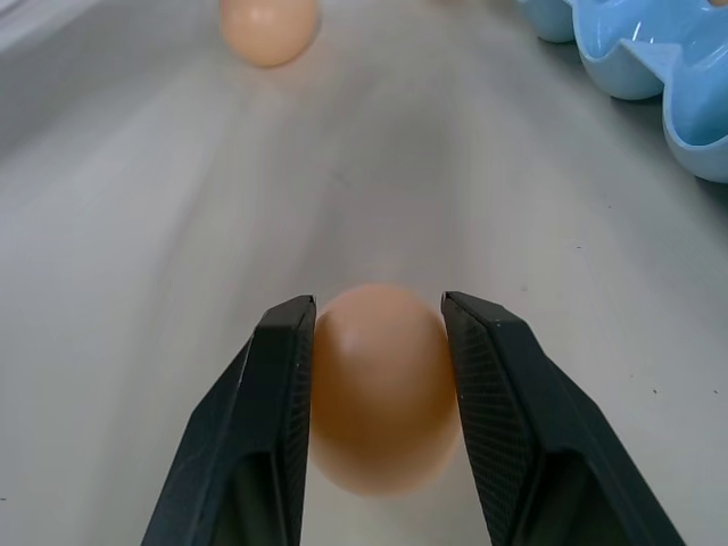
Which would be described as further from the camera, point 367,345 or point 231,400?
point 367,345

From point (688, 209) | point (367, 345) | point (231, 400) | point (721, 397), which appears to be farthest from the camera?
point (688, 209)

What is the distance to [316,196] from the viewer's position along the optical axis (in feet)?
0.54

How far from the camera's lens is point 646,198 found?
146mm

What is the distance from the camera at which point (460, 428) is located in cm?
9.5

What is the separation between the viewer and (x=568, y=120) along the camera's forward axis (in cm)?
16.7

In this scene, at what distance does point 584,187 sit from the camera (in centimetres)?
15.1

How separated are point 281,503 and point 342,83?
175mm

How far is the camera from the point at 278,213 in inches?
6.46

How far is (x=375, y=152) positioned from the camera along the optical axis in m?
0.17

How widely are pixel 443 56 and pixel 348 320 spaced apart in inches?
5.86

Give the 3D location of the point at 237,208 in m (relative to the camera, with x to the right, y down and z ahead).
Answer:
(-0.045, -0.024, 0.168)

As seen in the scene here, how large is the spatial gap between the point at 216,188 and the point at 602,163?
141mm

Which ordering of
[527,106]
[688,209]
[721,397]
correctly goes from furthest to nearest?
[527,106], [688,209], [721,397]

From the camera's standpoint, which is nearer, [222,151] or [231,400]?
[231,400]

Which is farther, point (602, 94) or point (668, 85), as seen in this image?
point (602, 94)

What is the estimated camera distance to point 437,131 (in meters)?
0.17

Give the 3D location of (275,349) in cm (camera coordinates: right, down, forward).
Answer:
(-1.3, 1.2, 7.0)

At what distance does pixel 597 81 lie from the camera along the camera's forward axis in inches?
6.44

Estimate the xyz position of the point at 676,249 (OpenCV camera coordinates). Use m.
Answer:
(0.097, -0.007, 0.136)

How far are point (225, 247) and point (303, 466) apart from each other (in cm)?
10.5

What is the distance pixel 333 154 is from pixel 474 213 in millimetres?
60

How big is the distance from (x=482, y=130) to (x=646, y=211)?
0.06 meters
